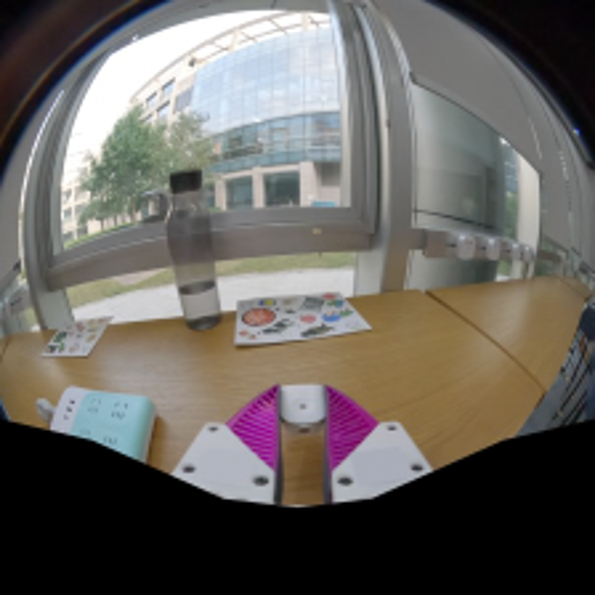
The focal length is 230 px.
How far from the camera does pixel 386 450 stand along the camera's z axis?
7.5 centimetres

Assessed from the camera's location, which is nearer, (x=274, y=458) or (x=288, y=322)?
(x=274, y=458)

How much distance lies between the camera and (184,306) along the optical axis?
1.142ft

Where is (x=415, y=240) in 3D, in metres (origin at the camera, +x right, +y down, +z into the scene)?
(0.299, -0.143, 0.526)

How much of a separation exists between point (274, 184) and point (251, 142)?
0.113m

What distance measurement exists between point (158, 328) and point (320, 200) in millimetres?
428

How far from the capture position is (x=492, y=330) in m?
0.319

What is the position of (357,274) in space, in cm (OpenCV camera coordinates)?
(15.6, -5.7, 59.6)

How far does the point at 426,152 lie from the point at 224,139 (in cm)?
83.9

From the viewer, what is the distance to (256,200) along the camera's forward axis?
461mm

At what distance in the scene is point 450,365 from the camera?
260 millimetres

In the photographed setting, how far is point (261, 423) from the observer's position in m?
0.101

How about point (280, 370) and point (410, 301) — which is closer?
point (280, 370)

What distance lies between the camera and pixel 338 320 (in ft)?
1.262

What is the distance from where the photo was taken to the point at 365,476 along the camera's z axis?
61 millimetres

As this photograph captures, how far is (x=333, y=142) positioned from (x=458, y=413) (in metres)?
0.555

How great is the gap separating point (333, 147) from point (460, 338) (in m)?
0.472

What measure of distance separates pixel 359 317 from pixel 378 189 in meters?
0.277

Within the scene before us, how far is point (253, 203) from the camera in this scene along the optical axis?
0.462 meters

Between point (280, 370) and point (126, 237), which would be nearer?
point (280, 370)

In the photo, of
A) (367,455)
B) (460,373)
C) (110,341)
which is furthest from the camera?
(110,341)

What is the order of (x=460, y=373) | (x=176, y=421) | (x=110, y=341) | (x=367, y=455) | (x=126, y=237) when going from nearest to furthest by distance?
(x=367, y=455) < (x=176, y=421) < (x=460, y=373) < (x=110, y=341) < (x=126, y=237)

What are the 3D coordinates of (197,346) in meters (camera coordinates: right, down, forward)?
(-0.150, 0.075, 0.320)
